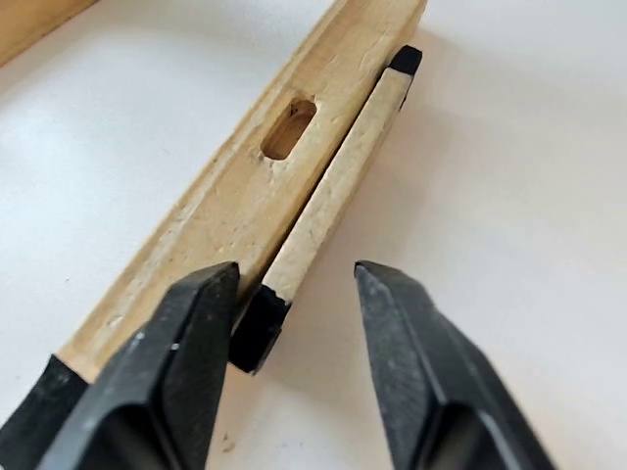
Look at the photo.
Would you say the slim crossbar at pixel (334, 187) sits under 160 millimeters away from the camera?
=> Yes
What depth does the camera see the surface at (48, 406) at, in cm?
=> The depth is 7.7 centimeters.
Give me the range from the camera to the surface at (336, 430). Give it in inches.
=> Roughly 3.8 inches from the viewpoint.
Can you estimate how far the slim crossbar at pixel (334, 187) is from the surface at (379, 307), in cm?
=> I get 4.6 centimeters.
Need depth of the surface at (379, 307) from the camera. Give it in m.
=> About 0.077 meters.
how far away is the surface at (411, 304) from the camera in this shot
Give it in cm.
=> About 6.8 centimeters.
